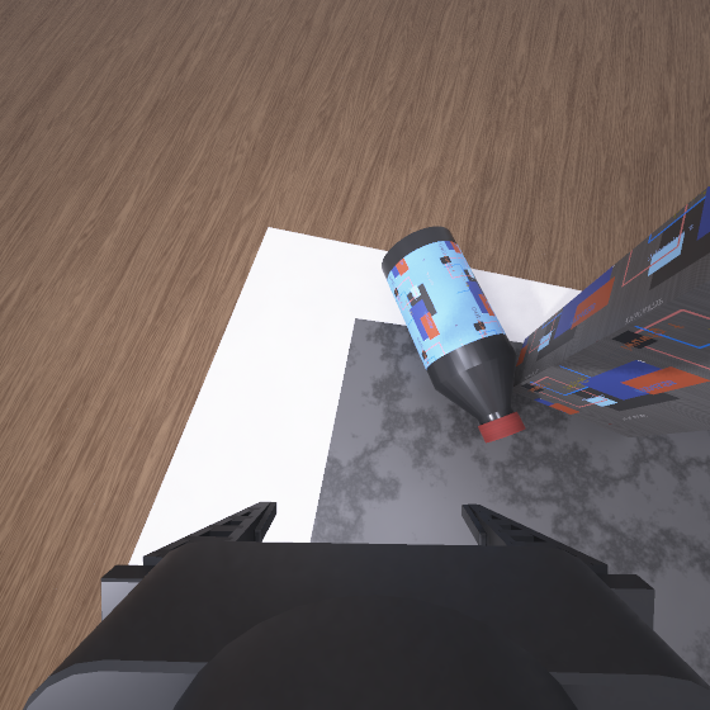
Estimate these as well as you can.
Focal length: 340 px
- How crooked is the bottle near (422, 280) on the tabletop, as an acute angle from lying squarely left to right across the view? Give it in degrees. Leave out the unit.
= 70
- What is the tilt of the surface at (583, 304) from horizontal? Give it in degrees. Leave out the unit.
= 90
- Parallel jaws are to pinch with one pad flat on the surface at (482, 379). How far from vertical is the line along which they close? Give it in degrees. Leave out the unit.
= 34
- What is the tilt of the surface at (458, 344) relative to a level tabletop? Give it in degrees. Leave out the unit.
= 22
